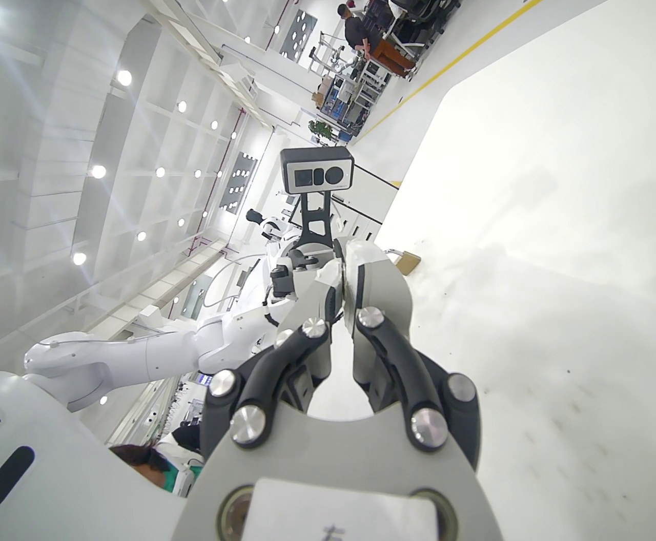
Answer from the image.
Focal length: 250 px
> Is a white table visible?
yes
